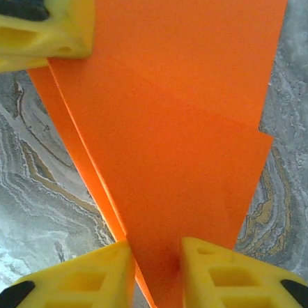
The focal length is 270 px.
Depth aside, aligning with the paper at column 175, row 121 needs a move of 0.7 centimetres to the right and 3.8 centimetres up.
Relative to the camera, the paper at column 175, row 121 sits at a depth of 10.2 centimetres.
